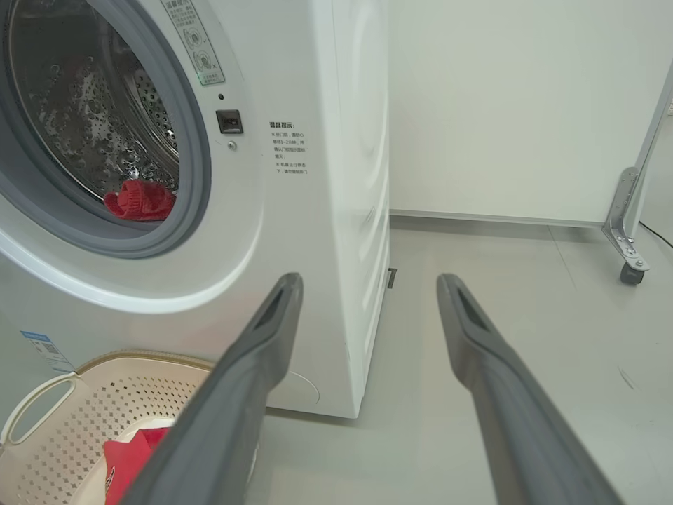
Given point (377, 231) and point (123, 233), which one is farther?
point (377, 231)

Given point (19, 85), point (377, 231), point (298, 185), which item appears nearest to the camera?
point (298, 185)

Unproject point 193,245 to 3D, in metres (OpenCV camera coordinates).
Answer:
(-0.174, -0.008, 0.428)

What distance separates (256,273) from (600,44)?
88.0 cm

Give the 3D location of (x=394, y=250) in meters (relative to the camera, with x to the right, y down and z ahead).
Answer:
(0.171, -0.006, 1.015)

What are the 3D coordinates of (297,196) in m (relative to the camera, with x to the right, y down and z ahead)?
(-0.038, -0.054, 0.342)

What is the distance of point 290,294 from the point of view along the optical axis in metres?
0.098

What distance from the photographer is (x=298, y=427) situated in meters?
0.564

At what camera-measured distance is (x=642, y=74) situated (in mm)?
728

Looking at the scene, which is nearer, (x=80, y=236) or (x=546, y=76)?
(x=80, y=236)

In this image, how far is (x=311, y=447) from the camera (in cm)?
53.4

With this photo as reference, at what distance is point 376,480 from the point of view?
47.8cm

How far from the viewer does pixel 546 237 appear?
3.321 ft

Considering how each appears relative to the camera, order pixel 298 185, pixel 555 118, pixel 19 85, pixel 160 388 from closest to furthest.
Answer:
pixel 298 185, pixel 19 85, pixel 160 388, pixel 555 118

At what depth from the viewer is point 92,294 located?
499 millimetres

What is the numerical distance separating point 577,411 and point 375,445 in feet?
1.146

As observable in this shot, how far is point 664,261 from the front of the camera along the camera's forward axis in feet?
2.815

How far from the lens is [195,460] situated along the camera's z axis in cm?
5.7

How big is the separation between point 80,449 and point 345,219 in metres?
0.529

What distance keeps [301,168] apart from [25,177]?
0.411m

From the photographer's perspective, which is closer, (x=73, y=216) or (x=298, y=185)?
(x=298, y=185)

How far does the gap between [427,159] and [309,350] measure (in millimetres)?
670

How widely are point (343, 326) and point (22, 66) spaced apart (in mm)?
526
